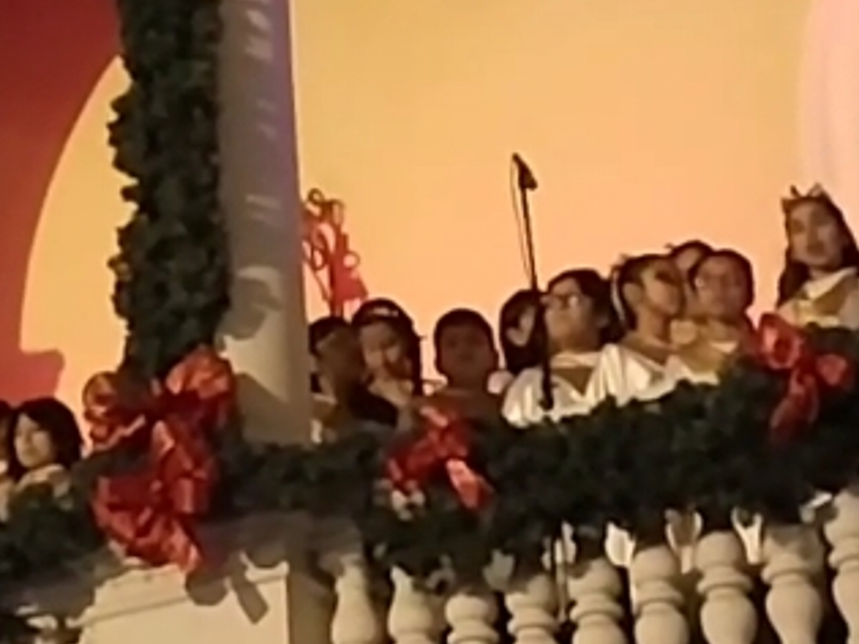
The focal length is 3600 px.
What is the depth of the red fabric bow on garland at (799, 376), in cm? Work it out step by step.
Edges: (779, 315), (779, 437)
Physical size ≈ 20.3 cm
Size in pixels = 437 - 315 = 122 px
Depth = focal length × physical size / size in pixels = 3600 × 20.3 / 122 = 599.0 cm
